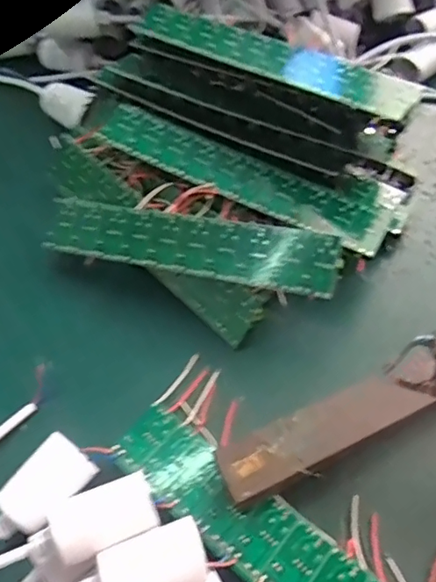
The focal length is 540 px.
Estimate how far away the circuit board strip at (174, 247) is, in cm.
33.3
